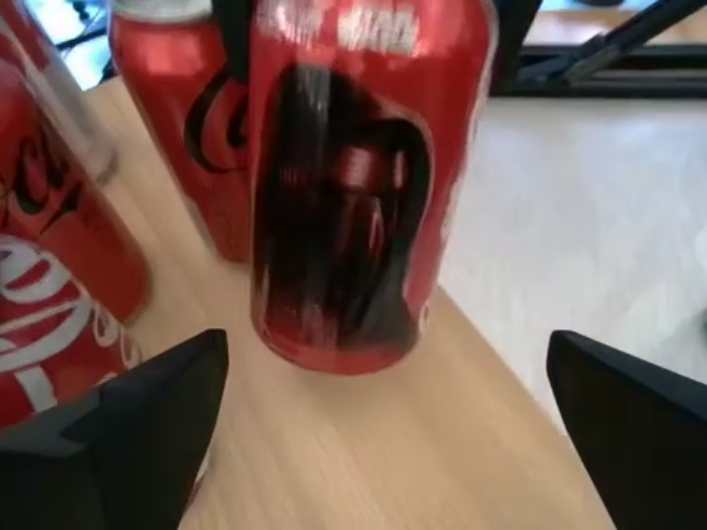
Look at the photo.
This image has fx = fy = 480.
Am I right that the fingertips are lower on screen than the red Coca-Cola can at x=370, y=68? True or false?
True.
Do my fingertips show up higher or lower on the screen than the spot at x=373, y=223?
Lower.
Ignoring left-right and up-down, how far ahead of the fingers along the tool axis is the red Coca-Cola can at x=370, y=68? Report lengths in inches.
About 0.6 in.
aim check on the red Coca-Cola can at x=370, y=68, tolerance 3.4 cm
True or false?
False.
